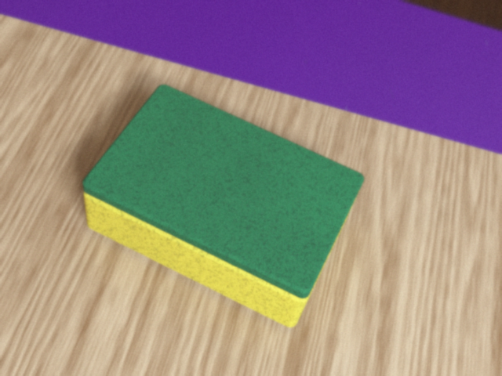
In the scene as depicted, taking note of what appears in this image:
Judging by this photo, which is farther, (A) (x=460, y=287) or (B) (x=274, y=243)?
(A) (x=460, y=287)

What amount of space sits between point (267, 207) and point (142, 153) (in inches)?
2.02

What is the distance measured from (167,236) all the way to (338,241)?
7.6 cm

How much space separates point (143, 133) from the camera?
10.60 inches

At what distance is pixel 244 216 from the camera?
0.254 meters

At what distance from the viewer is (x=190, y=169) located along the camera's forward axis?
262 mm

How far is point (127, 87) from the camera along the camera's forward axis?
0.323m

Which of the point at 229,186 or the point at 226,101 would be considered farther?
the point at 226,101

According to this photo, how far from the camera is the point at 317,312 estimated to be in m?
0.271

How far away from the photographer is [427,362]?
265mm

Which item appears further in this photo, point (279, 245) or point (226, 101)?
point (226, 101)

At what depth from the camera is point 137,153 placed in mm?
263

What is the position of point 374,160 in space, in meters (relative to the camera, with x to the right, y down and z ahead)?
(0.056, -0.012, 0.318)

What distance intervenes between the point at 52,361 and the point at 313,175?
0.382ft

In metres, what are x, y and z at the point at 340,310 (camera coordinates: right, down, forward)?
(0.035, 0.048, 0.272)

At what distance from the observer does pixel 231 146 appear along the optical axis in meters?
0.271

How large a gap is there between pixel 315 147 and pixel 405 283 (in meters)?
0.074
